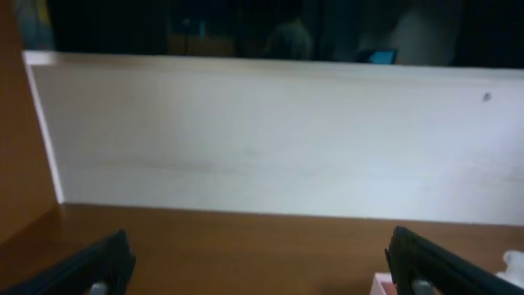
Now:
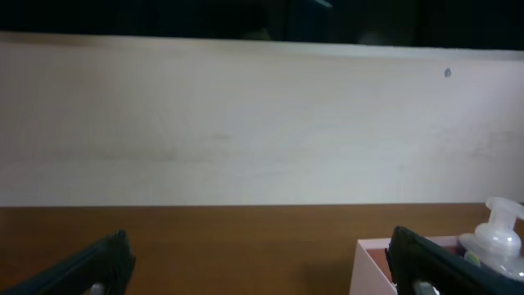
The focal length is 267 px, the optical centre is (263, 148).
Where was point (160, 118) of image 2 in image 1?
[197, 131]
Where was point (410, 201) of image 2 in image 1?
[432, 218]
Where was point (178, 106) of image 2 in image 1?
[214, 120]
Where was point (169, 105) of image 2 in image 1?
[206, 119]
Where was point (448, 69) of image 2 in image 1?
[488, 93]
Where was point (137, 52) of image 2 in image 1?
[178, 70]
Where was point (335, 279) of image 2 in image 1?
out of view
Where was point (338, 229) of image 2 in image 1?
[357, 246]
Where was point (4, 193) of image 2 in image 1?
[65, 188]
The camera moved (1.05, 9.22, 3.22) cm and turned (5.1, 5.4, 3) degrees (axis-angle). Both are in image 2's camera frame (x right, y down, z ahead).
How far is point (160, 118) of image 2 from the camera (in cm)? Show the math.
Match in image 1: (197, 131)
Lens distortion: small
With the camera's turn undone = (197, 131) rotated by (-5.1, -5.4, -3) degrees = (169, 159)
Disparity in y = 159 - 118 = 41 px
Pixels from centre = 159 - 148 = 11 px
Depth = (focal length * move down - pixels from centre * move ahead) / disparity = (267 * 9.22 - 11 * 3.22) / 41 = (2461.74 - 35.42) / 41 = 2426.32 / 41 = 59.2 cm
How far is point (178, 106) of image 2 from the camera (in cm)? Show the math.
Match in image 1: (214, 120)
Lens distortion: small
With the camera's turn undone = (214, 120) rotated by (-5.1, -5.4, -3) degrees = (187, 147)
Disparity in y = 147 - 106 = 41 px
Pixels from centre = 147 - 148 = -1 px
Depth = (focal length * move down - pixels from centre * move ahead) / disparity = (267 * 9.22 - (-1) * 3.22) / 41 = (2461.74 - (-3.22)) / 41 = 2464.96 / 41 = 60.1 cm
